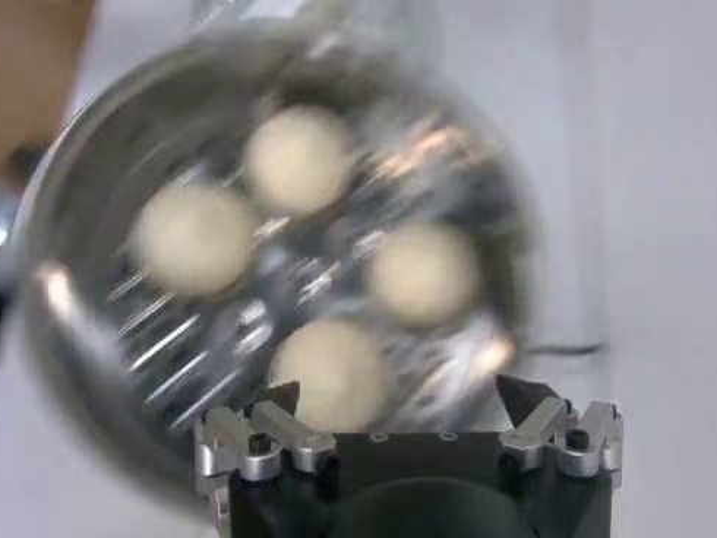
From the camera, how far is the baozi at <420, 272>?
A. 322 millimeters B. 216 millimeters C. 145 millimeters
A.
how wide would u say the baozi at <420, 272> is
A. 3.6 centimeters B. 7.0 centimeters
B.
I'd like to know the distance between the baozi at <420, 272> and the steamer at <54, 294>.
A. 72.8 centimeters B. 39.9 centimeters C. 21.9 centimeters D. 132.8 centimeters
C.
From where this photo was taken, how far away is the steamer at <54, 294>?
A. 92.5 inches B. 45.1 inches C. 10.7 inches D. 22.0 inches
C.
